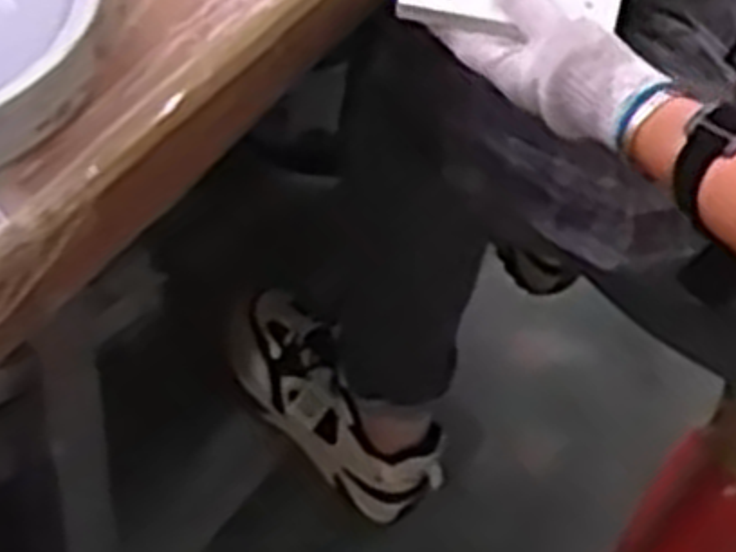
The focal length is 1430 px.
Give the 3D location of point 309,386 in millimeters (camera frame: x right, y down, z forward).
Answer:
(-52, 98, 1270)

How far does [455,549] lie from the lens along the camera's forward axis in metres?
1.478

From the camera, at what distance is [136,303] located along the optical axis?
1421 millimetres

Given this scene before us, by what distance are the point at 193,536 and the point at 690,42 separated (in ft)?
2.053

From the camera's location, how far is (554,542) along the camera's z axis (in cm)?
146.8

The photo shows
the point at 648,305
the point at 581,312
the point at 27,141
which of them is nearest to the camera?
the point at 27,141

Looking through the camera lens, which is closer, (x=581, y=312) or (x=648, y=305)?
(x=648, y=305)

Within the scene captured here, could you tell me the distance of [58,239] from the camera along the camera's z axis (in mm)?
749

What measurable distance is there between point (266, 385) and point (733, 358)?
0.496 m

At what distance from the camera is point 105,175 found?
0.772 metres

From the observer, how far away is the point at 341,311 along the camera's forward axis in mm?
1257

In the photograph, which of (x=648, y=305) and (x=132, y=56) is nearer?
(x=132, y=56)

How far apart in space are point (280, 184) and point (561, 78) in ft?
3.239

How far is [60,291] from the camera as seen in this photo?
79.0cm

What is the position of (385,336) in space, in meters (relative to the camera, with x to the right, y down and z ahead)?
(0.014, 0.051, 1.217)

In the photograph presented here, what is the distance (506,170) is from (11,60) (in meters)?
0.347

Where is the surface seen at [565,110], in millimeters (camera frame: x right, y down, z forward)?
(115, -96, 837)

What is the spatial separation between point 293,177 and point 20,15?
3.247 feet

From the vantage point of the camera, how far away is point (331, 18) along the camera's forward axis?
906mm

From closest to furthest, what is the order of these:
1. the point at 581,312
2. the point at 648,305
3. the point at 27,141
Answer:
1. the point at 27,141
2. the point at 648,305
3. the point at 581,312

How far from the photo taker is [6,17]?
0.790 m

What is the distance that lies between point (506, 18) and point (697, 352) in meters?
0.252
